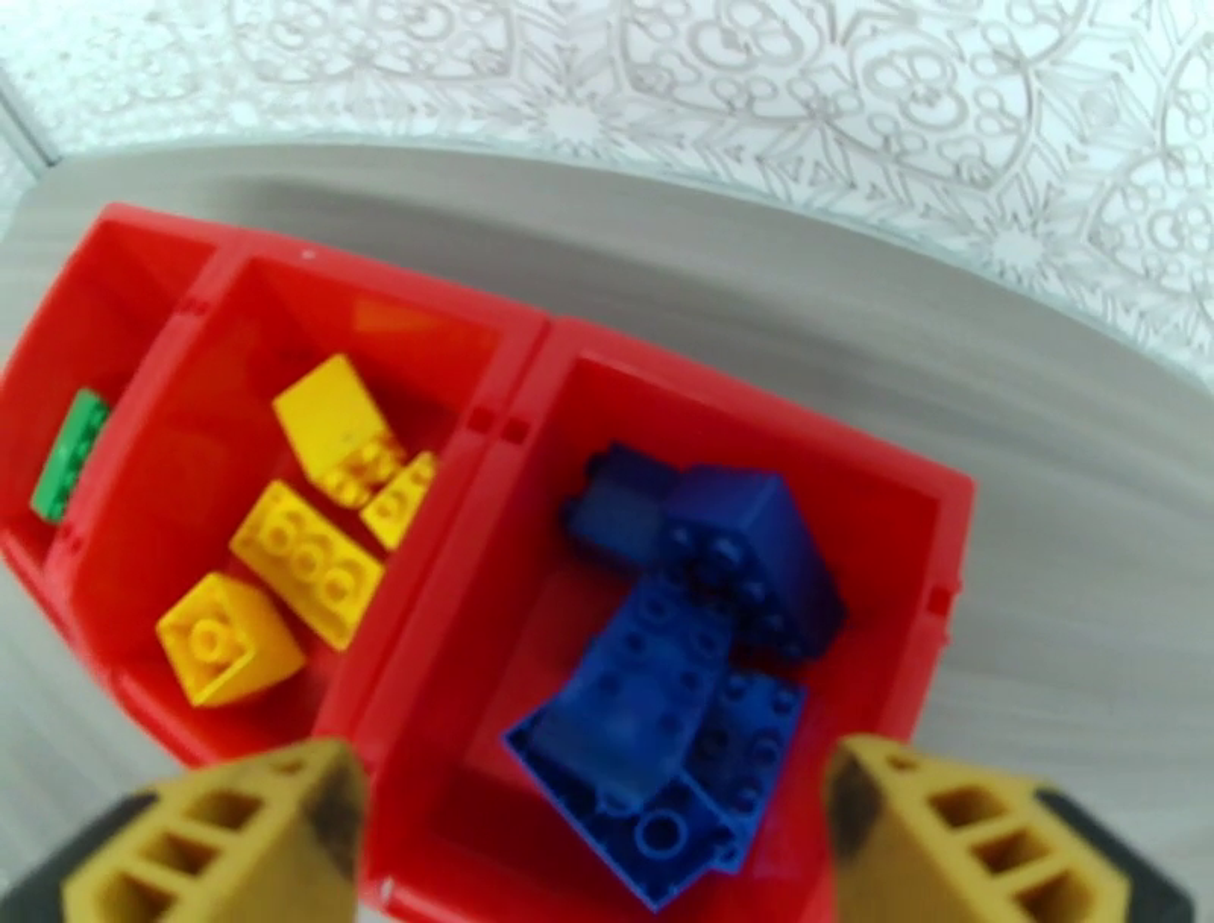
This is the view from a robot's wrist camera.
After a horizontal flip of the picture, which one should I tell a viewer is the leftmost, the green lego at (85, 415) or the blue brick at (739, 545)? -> the blue brick
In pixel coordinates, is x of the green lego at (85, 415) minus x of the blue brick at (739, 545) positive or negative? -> negative
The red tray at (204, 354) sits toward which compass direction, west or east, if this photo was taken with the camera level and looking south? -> east
